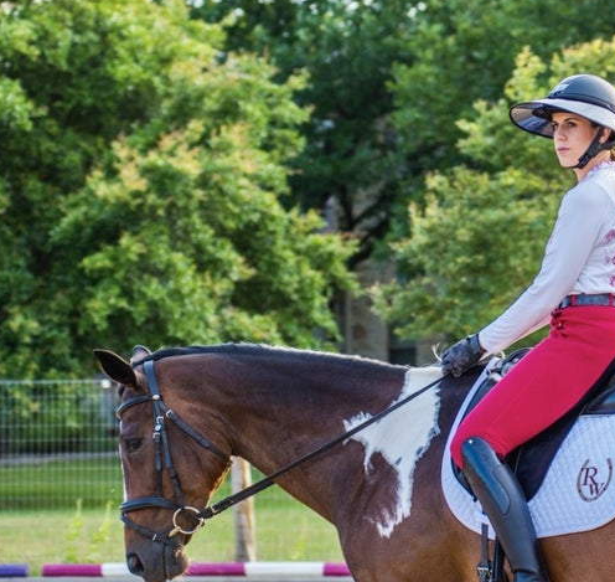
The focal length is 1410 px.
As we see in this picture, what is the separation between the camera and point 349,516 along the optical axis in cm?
582

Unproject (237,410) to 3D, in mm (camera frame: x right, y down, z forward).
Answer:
(-307, 522, 6183)

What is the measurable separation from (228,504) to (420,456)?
0.93 m

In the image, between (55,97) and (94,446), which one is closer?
(94,446)

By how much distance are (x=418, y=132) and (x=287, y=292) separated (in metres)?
7.43

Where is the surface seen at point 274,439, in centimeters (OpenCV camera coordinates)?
(-14, 65, 616)

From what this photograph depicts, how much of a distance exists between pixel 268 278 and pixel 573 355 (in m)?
20.8

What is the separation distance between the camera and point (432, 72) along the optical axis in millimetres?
30970

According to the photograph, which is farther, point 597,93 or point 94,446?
point 94,446

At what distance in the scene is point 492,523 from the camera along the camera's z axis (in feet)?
17.0

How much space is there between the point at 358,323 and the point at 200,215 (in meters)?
21.3

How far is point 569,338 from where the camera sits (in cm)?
529

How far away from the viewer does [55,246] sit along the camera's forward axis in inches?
979

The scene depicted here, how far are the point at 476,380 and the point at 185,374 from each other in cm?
130

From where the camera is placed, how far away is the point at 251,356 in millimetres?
6259

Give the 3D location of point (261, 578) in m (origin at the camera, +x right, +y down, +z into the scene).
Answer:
(-0.45, 2.78, 13.65)

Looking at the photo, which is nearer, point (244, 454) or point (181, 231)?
point (244, 454)

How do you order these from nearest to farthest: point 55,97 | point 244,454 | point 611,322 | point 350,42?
point 611,322 → point 244,454 → point 55,97 → point 350,42

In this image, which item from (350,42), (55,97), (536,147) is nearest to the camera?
(536,147)

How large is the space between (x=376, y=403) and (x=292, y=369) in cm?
43

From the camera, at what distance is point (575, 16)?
29.5 m

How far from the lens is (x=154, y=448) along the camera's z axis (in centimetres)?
612

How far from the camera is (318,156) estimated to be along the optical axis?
116 feet
